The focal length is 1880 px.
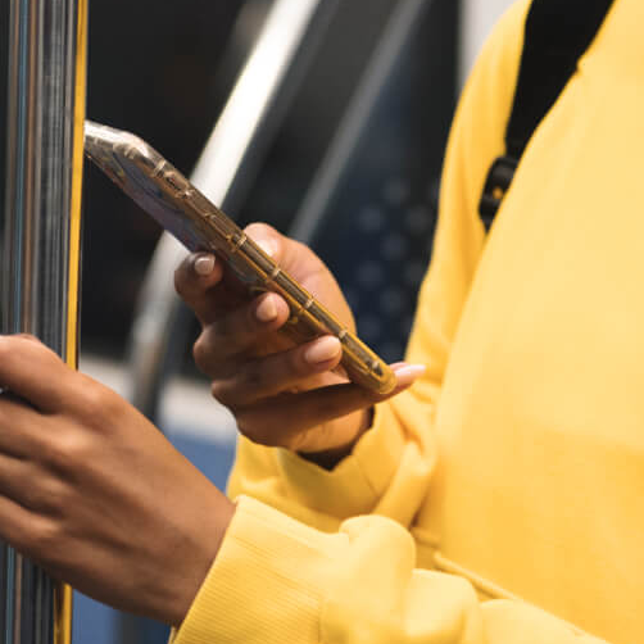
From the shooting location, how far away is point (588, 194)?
944 mm

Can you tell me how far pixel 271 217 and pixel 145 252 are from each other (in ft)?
3.51

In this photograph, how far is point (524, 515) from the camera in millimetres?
907

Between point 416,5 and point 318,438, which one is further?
point 416,5

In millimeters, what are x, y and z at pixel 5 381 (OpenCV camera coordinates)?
(-110, 21, 655)

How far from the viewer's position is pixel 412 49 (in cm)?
194

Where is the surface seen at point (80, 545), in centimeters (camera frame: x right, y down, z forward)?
(-9, 8, 67)

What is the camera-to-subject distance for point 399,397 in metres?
1.06

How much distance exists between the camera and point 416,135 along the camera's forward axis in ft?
6.24

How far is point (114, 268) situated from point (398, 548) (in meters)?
3.92

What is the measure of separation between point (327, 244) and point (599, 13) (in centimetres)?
85

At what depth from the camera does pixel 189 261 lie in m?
0.77

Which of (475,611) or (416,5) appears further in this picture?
(416,5)

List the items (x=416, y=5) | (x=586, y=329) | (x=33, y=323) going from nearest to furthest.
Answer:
1. (x=33, y=323)
2. (x=586, y=329)
3. (x=416, y=5)

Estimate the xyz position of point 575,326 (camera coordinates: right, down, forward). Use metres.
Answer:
(0.12, 0.00, 0.90)

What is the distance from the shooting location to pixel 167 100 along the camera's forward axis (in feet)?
15.6

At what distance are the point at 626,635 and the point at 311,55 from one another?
1.10 metres

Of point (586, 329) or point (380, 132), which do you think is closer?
point (586, 329)

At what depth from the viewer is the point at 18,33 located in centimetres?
67

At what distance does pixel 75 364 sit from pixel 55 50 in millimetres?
115

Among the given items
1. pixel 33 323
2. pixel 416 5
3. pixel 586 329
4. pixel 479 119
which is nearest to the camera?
pixel 33 323

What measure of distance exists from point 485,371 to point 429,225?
3.17 ft

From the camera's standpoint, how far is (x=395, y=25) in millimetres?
1886
